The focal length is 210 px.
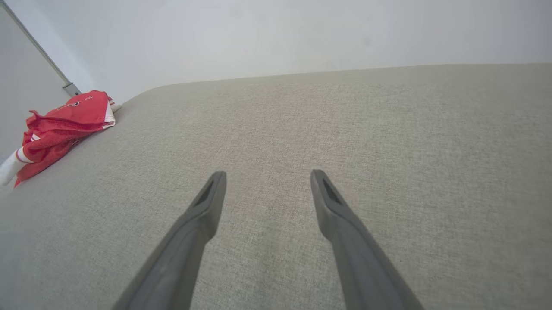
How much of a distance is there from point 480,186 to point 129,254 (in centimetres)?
29.5

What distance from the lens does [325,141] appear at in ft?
0.704

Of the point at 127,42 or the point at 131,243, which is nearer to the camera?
the point at 131,243

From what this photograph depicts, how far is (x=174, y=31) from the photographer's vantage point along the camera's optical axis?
60.8cm

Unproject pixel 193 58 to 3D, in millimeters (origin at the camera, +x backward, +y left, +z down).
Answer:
(-651, 260, -353)

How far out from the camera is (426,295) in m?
0.116

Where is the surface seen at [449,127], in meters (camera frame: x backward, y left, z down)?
(-0.191, -0.161, -0.040)

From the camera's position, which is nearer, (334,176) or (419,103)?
(334,176)

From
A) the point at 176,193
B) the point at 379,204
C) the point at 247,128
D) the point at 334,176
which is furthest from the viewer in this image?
the point at 247,128

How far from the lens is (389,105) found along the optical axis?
0.768ft

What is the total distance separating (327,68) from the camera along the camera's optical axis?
52.8cm

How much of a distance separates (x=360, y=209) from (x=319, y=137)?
9.4 centimetres

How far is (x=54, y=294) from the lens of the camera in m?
0.189

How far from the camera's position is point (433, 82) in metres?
0.253

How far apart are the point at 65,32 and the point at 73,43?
0.043 metres

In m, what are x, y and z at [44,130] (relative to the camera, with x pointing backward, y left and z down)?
(-0.360, 0.423, -0.073)

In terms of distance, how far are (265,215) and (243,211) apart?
0.070 ft

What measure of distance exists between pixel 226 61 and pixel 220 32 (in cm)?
7.8

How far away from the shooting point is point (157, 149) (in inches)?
11.21

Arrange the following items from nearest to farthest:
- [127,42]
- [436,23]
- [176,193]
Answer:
[176,193] → [436,23] → [127,42]

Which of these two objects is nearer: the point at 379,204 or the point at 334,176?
the point at 379,204

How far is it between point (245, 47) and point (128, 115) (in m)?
0.345

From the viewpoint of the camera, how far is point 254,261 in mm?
154
